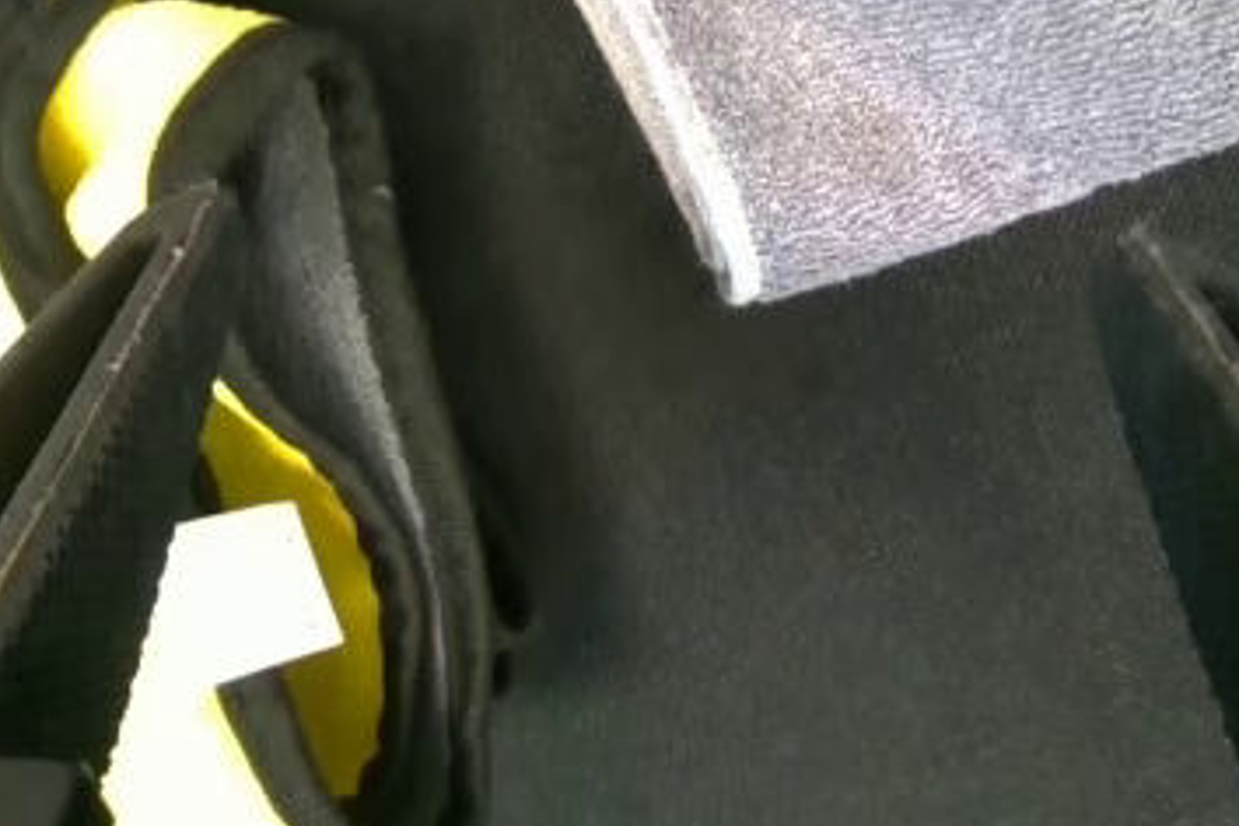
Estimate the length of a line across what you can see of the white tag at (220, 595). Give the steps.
Actual span: about 2.3 cm
Opposite edges: (196, 523), (246, 673)
Span in the image = sqrt((246 - 196)^2 + (673 - 523)^2) = 158 px
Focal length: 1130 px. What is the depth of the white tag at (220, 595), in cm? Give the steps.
Distance from the camera = focal length * actual span / span in the image = 1130 * 2.3 / 158 = 16.4 cm
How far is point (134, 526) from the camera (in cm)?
9.2
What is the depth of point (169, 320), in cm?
9.9
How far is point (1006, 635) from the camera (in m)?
0.22
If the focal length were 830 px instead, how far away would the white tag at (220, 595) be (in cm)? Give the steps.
Distance from the camera = focal length * actual span / span in the image = 830 * 2.3 / 158 = 12.1 cm
